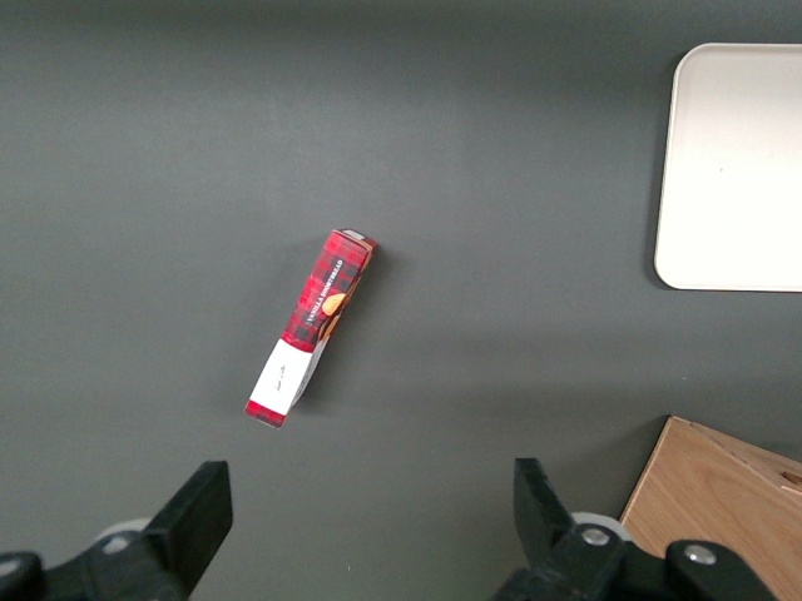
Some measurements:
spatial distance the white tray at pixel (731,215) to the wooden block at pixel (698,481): 29.7 cm.
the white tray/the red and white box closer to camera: The red and white box.
